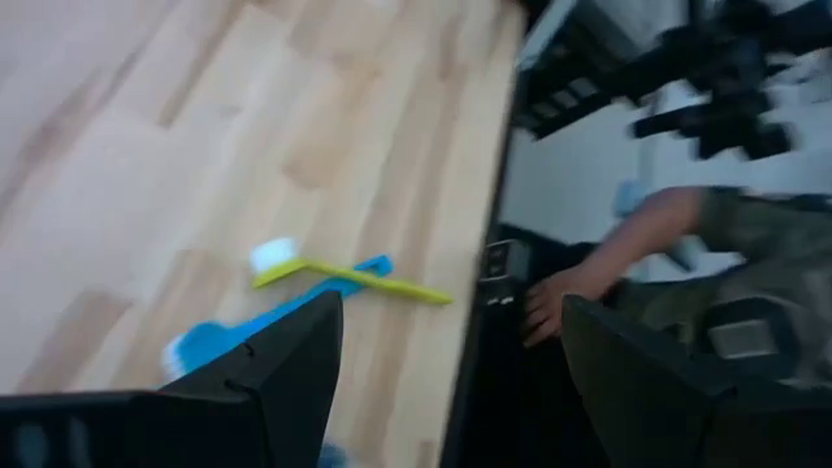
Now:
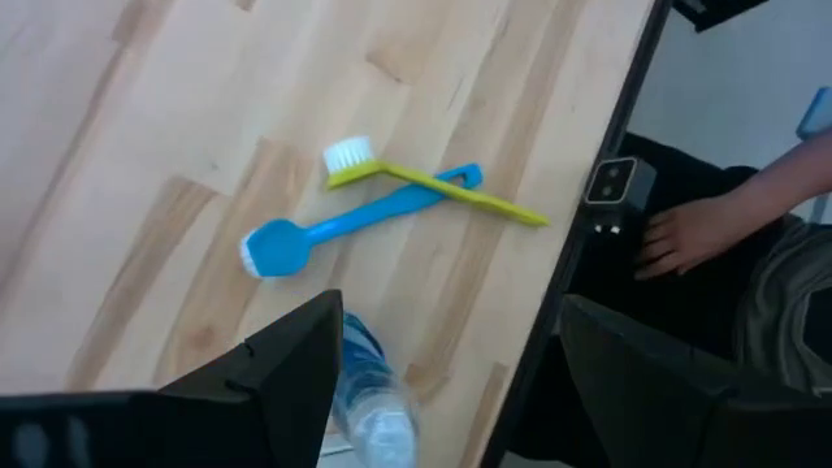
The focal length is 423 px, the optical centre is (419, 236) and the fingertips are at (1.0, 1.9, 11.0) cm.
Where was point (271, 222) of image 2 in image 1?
[197, 327]
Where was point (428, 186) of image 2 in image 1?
[347, 278]
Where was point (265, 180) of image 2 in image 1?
[187, 285]
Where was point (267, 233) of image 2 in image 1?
[193, 337]
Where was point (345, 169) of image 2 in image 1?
[272, 268]
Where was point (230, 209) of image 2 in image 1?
[149, 317]
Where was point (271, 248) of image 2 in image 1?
[197, 351]
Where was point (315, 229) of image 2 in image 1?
[240, 328]
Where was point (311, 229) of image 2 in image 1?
[236, 328]
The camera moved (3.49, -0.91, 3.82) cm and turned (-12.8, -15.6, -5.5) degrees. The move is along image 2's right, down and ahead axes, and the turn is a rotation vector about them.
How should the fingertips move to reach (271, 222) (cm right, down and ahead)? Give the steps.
In image 1: (197, 327)
Lens distortion: small
Corrected for the turn = (197, 327) rotated by (12.8, 15.6, 5.5) degrees = (329, 213)
Parallax in x = 329 - 271 = 58 px
Pixels from centre = 329 - 419 = -90 px
Depth = (focal length · move right - pixels from centre · move ahead) / parallax = (423 · 3.49 - (-90) · 3.82) / 58 = (1476.27 - (-343.8)) / 58 = 1820.07 / 58 = 31.4 cm
Right of the camera = (x - centre x) · depth / focal length = (271 - 419) · 31.4 / 423 = -11.0 cm
Down from the camera = (y - centre y) · depth / focal length = (222 - 236) · 31.4 / 423 = -1.0 cm
From the fingertips = (right, down, depth) - fingertips = (-11.0, -1.0, 31.4) - (1.0, 1.9, 11.0) = (-12.0, -2.9, 20.4) cm
Between the fingers? no
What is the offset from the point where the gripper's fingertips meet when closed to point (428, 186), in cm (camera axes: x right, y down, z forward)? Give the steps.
In image 1: (347, 278)
Lens distortion: small
Corrected for the turn = (347, 278) rotated by (12.8, 15.6, 5.5) degrees = (464, 181)
Parallax in x = 464 - 428 = 36 px
Pixels from centre = 464 - 419 = 45 px
Depth = (focal length · move right - pixels from centre · move ahead) / parallax = (423 · 3.49 - 45 · 3.82) / 36 = (1476.27 - 171.9) / 36 = 1304.37 / 36 = 36.2 cm
Right of the camera = (x - centre x) · depth / focal length = (428 - 419) · 36.2 / 423 = 0.8 cm
Down from the camera = (y - centre y) · depth / focal length = (186 - 236) · 36.2 / 423 = -4.3 cm
From the fingertips = (right, down, depth) - fingertips = (0.8, -4.3, 36.2) - (1.0, 1.9, 11.0) = (-0.2, -6.2, 25.2) cm
Between the fingers? no
